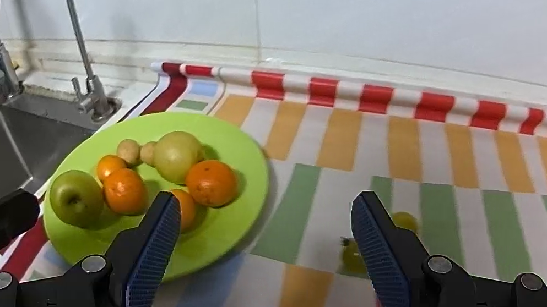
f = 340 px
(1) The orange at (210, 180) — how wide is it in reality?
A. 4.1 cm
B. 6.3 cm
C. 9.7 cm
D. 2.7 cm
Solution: A. 4.1 cm
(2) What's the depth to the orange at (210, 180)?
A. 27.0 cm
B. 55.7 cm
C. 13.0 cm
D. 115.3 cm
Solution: A. 27.0 cm
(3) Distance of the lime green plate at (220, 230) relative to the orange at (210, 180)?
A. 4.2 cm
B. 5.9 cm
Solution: A. 4.2 cm
